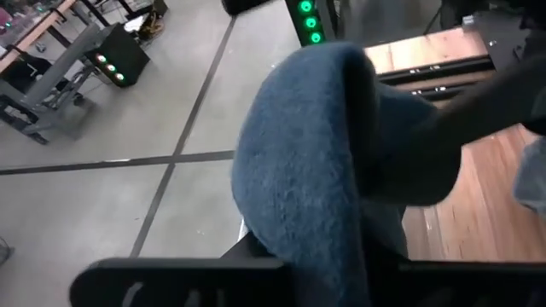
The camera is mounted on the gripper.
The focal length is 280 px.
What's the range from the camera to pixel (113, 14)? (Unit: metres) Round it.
I'd estimate 3.79 metres.

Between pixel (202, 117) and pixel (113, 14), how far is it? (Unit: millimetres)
About 2861 millimetres.

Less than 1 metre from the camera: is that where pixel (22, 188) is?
No

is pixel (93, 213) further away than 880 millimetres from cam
Yes

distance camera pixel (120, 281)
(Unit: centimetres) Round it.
Roughly 3 centimetres.

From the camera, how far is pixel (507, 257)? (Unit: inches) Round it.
Depth: 12 inches.

